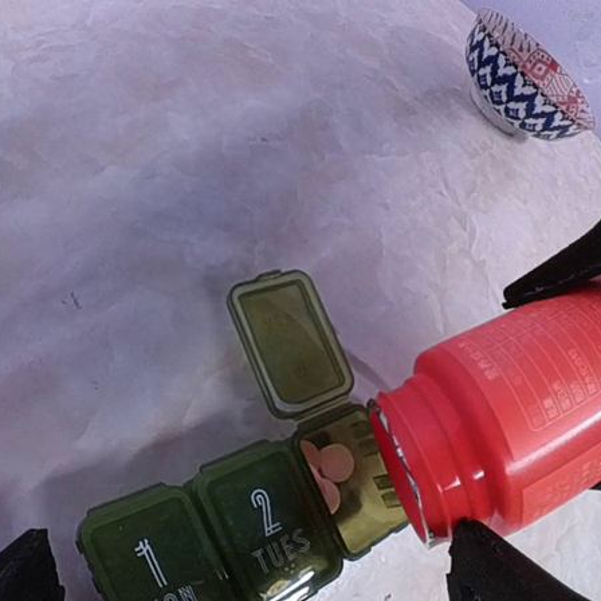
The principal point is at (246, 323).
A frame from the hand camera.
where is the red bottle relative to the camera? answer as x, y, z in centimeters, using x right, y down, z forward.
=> [5.6, 1.6, 8.1]
